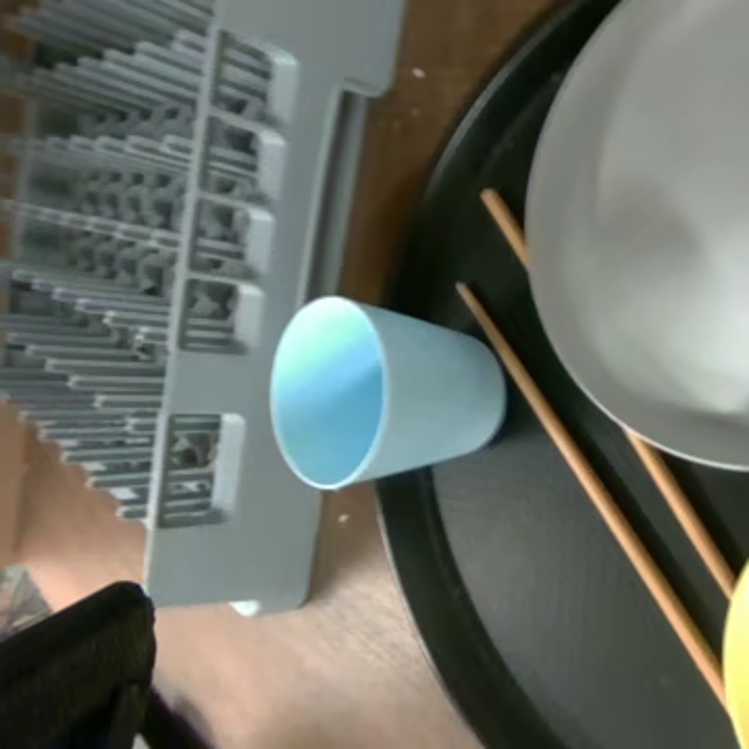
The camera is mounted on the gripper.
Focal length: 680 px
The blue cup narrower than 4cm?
No
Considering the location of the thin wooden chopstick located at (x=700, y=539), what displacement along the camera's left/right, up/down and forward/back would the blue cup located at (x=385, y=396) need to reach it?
Right: 11.5cm / down: 5.3cm / back: 0.0cm
